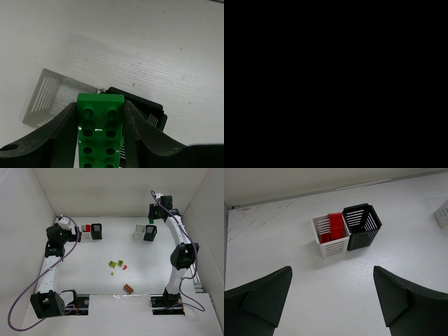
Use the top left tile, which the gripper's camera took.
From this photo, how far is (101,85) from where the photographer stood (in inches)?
14.15

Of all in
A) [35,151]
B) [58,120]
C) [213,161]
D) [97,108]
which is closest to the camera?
[213,161]

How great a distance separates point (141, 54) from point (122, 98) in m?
0.23

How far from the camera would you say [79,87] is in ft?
1.18

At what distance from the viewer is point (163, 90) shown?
35.5 cm

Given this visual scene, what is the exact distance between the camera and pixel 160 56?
0.36 m

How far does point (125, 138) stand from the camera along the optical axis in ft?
0.40

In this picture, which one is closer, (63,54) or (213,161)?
(213,161)

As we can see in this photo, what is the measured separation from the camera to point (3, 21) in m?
0.37

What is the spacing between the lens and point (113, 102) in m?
0.14

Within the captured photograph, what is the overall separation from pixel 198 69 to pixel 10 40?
12.97 inches

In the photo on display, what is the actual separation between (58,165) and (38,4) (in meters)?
0.35

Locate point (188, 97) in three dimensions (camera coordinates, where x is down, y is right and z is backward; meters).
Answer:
(0.023, 0.126, -0.354)

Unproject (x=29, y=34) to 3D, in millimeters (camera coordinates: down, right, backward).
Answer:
(-86, -146, -367)

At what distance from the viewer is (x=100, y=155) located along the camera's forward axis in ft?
0.52

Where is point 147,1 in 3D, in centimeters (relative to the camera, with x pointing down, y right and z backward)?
(-14.2, 6.1, -36.0)

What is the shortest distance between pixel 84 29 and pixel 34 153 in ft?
1.06

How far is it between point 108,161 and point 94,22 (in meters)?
0.26

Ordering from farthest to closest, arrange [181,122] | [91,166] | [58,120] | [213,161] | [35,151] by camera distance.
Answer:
[181,122], [91,166], [58,120], [35,151], [213,161]

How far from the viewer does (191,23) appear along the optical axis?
1.169 ft

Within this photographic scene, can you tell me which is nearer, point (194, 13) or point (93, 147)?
point (93, 147)

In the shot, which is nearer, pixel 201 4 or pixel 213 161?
pixel 213 161

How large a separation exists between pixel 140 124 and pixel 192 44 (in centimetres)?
29.6
